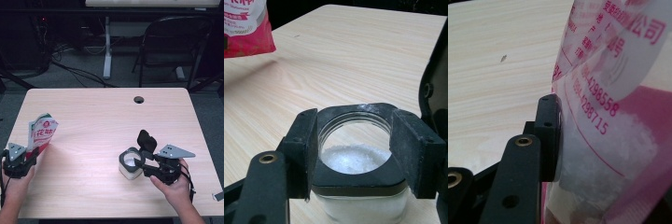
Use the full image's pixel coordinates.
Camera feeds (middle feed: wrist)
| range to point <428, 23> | 44.0 cm. |
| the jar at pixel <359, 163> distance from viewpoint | 15.4 cm. |
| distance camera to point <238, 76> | 42.0 cm. |
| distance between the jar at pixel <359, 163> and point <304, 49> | 36.4 cm. |
